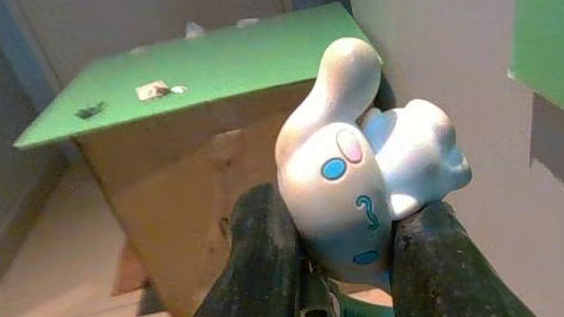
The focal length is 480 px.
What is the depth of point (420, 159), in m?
0.09
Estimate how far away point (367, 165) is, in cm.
8.4
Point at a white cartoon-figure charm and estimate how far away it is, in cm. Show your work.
Pixel: (348, 179)
Endpoints: (290, 116), (415, 210)
Size in pixels = sqrt((415 - 290)^2 + (210 - 116)^2) = 156 px
Actual size: about 2.9 cm
Distance = focal length * actual size / size in pixels = 480 * 2.9 / 156 = 8.9 cm
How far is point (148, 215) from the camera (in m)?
0.85
